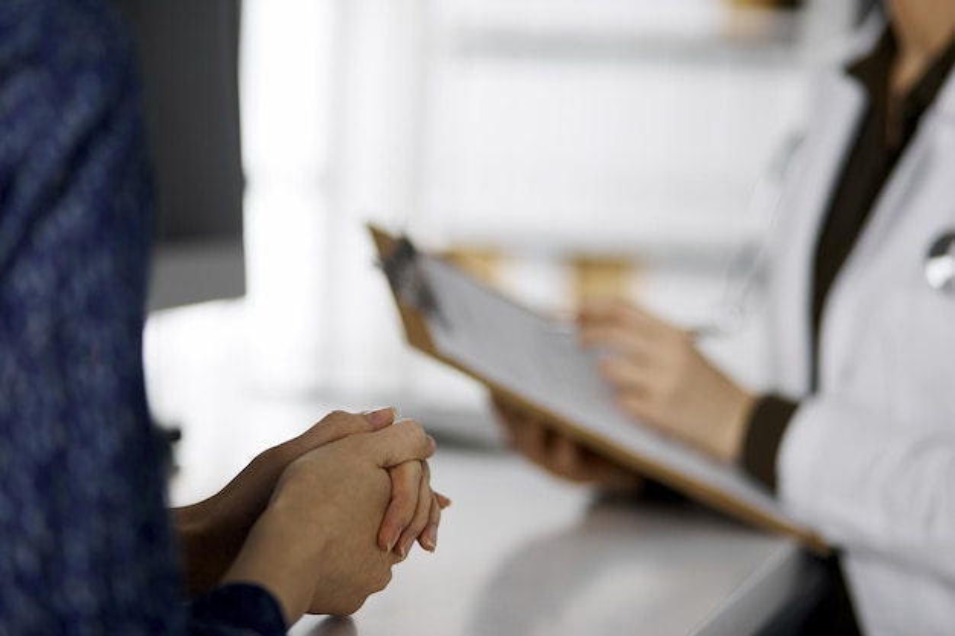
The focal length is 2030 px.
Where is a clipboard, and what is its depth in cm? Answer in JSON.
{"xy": [557, 382], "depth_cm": 117.5}
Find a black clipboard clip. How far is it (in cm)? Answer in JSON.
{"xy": [409, 279], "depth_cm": 109.8}
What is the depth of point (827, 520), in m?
1.164
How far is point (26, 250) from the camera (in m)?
0.640
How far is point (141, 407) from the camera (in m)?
0.657
